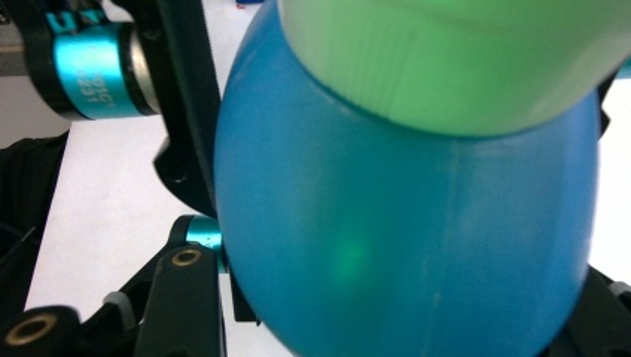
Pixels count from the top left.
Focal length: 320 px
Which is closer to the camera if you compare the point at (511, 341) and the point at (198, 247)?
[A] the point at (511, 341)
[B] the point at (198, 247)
A
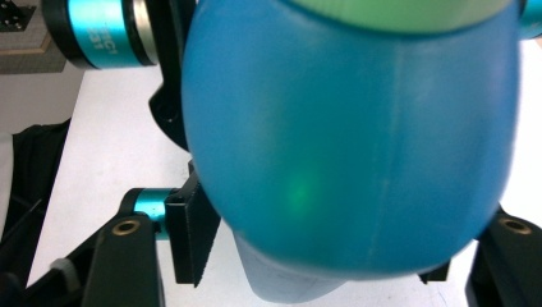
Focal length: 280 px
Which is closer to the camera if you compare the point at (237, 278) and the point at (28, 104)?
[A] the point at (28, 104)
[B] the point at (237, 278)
B
